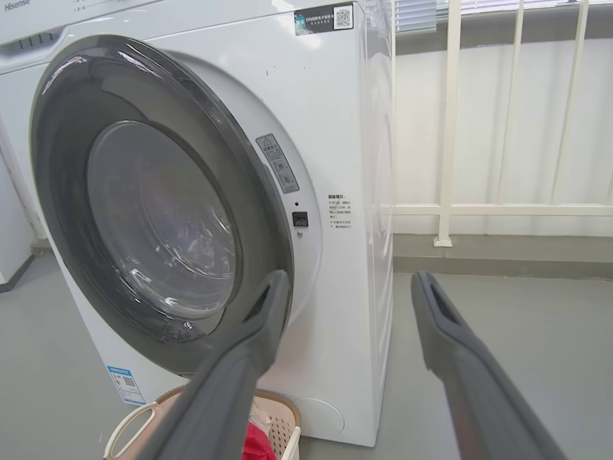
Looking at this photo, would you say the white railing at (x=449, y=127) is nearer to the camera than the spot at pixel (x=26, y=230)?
Yes
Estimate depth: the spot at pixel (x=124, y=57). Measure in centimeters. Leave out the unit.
39.4
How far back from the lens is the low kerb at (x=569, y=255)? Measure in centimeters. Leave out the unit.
105.9
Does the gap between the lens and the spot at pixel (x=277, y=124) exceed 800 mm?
No
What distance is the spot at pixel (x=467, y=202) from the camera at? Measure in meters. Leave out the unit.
1.257
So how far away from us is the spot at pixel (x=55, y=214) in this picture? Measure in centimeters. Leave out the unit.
54.5
